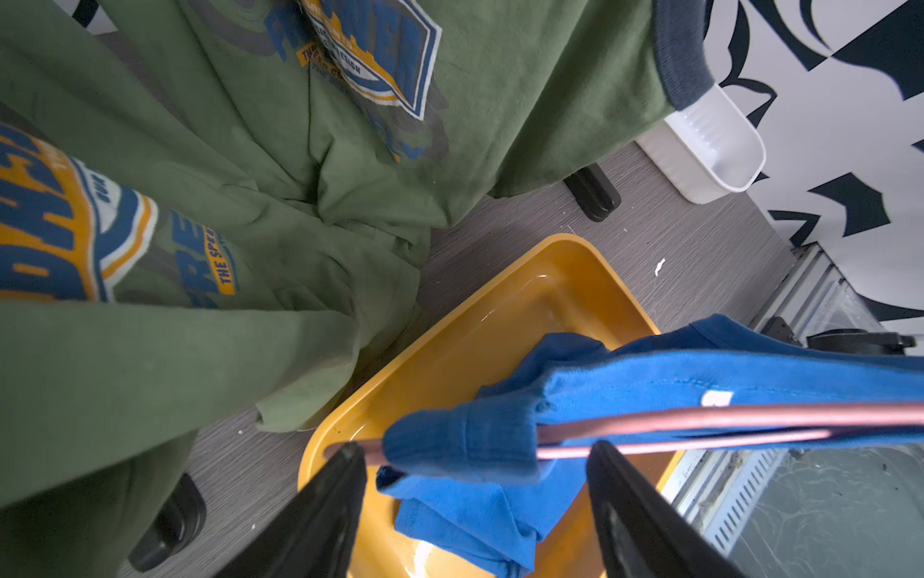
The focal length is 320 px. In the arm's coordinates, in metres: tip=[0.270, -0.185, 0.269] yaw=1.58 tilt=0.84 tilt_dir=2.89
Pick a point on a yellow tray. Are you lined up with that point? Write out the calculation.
Yellow tray: pixel (559, 292)
Going straight down, the gripper lands at: (464, 456)
Gap right in the image ≈ 0.186 m
Gap up in the image ≈ 0.136 m
Image right, in the arm's axes = (cos(yaw), sin(yaw)) = (cos(1.58), sin(1.58)) = (-0.009, 1.000)
Image up, in the arm's axes = (-sin(yaw), cos(yaw)) = (-1.000, -0.009)
Move = gap right · image right + gap up · image up = 0.186 · (-0.009, 1.000) + 0.136 · (-1.000, -0.009) = (-0.138, 0.185) m
Goal = tip + move = (0.270, -0.185) + (-0.138, 0.185) = (0.132, 0.000) m
Distance to move = √((-0.138)² + 0.185²) = 0.231 m
Lined up (within 0.02 m)? 0.231 ≥ 0.02, so no
